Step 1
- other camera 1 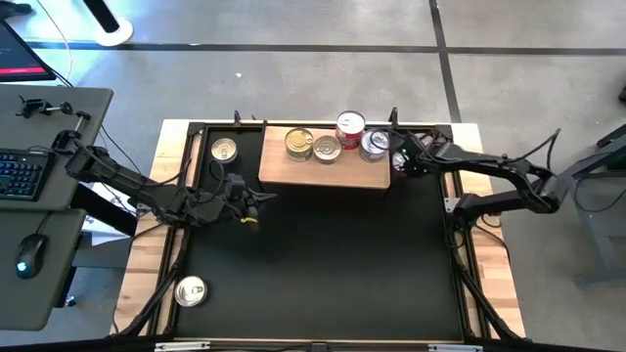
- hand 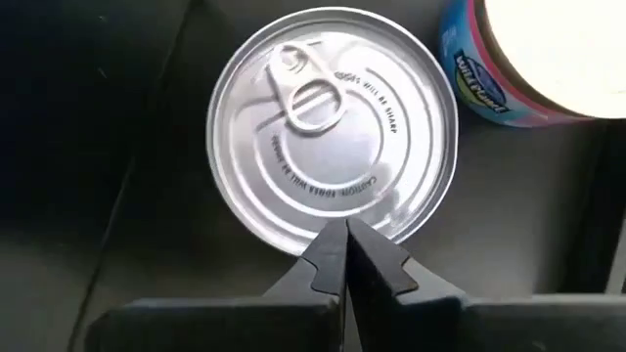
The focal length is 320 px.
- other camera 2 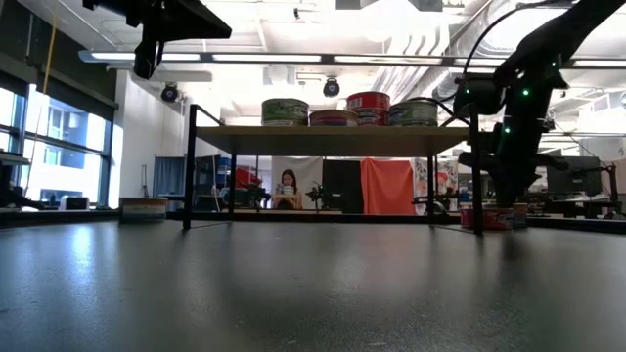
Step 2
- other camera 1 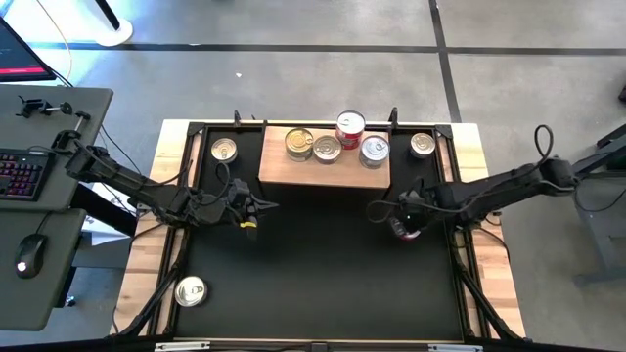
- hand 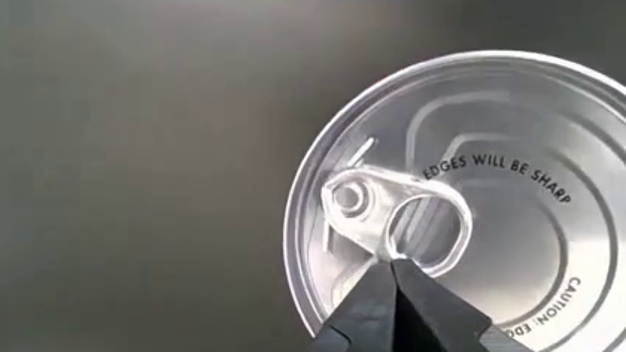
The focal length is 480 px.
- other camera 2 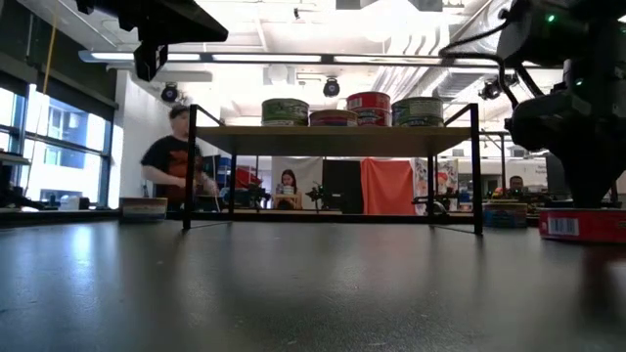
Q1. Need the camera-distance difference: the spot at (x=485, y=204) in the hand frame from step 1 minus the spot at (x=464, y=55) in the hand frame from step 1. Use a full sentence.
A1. The camera's distance to the spot at (x=485, y=204) in the hand frame from step 1 is greater than its distance to the spot at (x=464, y=55) in the hand frame from step 1 by 2.6 cm.

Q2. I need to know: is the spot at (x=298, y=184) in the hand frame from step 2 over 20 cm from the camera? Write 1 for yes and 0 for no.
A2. 0

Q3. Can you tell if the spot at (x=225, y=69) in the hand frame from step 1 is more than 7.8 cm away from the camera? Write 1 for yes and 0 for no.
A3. 1

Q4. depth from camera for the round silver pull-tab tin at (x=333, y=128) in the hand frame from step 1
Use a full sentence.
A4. Measured from the camera, the round silver pull-tab tin at (x=333, y=128) in the hand frame from step 1 is 13.1 cm away.

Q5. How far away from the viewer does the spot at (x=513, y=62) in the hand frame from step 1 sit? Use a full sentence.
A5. The spot at (x=513, y=62) in the hand frame from step 1 lies at roughly 10.0 cm from the camera.

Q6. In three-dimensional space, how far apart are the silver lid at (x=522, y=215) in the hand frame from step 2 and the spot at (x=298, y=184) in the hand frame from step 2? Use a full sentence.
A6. The estimated distance from the spot at (x=298, y=184) in the hand frame from step 2 to the silver lid at (x=522, y=215) in the hand frame from step 2 is 6.2 cm.

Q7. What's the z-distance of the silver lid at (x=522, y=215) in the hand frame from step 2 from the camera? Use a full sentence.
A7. The z-distance from the camera to the silver lid at (x=522, y=215) in the hand frame from step 2 is 12.8 cm.

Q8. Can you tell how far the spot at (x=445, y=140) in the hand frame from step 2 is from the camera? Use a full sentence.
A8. The distance between the camera and the spot at (x=445, y=140) in the hand frame from step 2 comes out to 12.8 cm.

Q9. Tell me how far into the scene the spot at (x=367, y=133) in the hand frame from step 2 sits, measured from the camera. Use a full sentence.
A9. The range from the camera to the spot at (x=367, y=133) in the hand frame from step 2 is 13.2 cm.

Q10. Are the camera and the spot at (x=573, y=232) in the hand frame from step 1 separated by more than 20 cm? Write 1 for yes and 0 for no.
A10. 0

